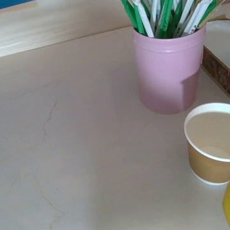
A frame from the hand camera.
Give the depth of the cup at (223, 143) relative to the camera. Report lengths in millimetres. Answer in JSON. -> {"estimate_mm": 392}
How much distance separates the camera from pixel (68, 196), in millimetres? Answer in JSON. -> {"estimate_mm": 387}
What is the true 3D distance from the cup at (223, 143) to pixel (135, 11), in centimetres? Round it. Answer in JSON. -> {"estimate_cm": 23}
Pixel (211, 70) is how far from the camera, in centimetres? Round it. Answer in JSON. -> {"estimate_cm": 50}
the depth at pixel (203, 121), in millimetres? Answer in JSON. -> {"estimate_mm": 360}
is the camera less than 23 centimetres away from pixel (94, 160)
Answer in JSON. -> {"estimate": false}
